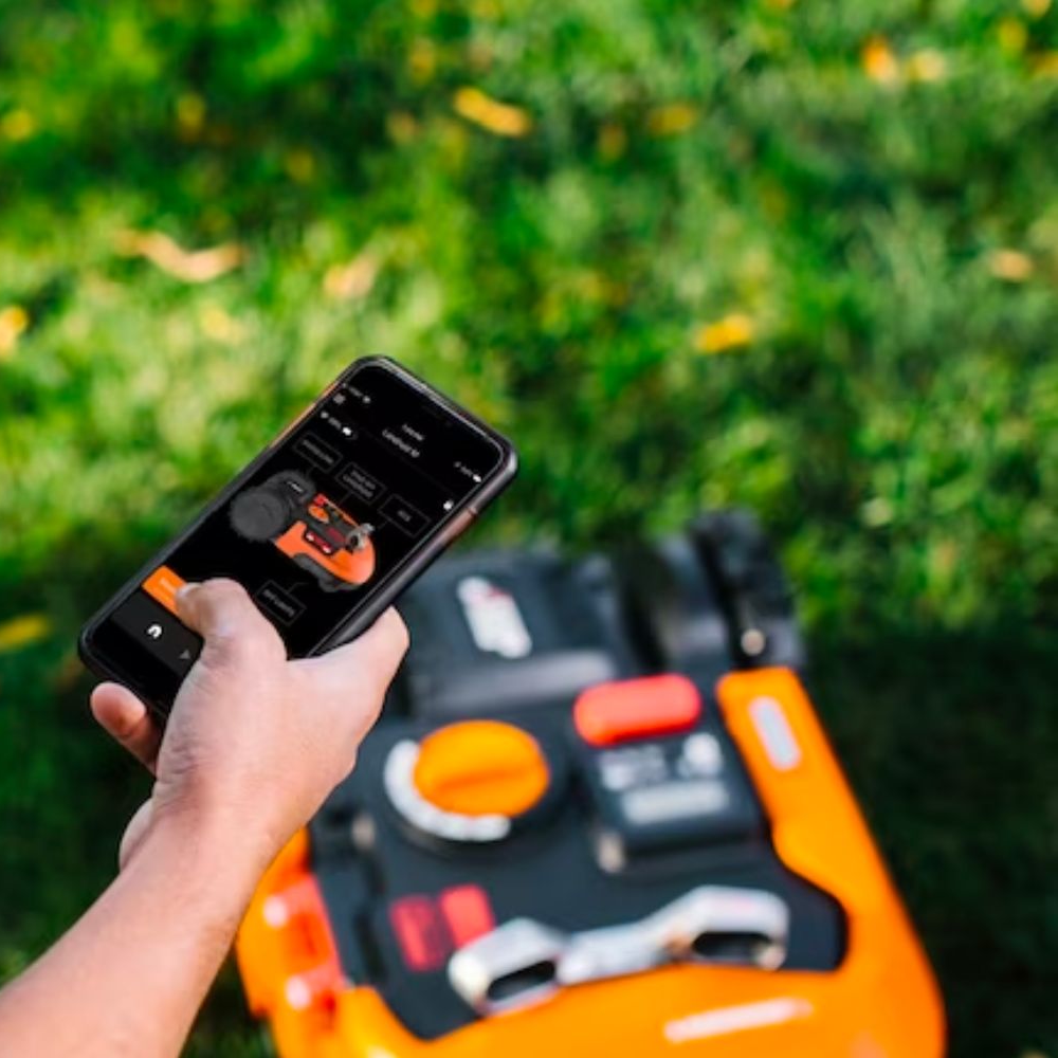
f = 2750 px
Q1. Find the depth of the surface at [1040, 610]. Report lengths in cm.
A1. 130.8 cm.

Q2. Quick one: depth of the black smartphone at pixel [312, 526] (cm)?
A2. 95.6 cm.

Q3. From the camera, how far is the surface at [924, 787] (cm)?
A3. 126.4 cm.

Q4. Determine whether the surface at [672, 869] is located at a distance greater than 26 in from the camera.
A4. Yes.

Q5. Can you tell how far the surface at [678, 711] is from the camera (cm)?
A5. 103.5 cm.

